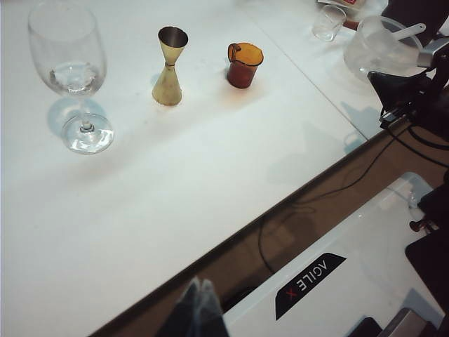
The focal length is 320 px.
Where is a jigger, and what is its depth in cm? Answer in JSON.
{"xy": [173, 38], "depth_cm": 47.4}
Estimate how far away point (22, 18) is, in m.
0.581
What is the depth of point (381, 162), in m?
1.594
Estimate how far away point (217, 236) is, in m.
0.468
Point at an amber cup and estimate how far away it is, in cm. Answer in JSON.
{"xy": [245, 56], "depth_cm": 60.1}
